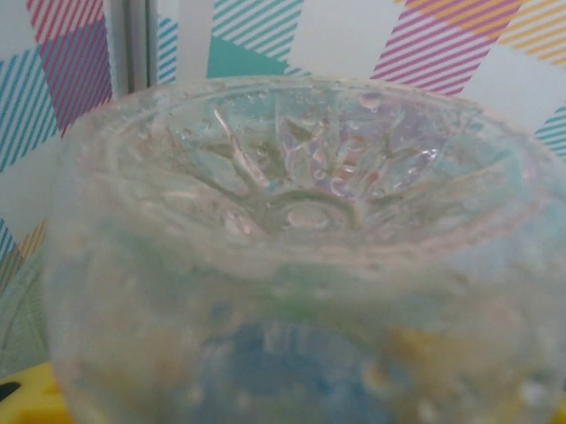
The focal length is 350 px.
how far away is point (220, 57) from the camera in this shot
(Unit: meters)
0.387 meters

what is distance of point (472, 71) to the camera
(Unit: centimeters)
32.7 centimeters

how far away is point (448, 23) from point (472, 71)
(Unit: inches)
2.1 inches

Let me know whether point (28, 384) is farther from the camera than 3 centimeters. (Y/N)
Y

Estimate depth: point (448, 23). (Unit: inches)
12.1 inches

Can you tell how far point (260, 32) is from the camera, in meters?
0.357 meters

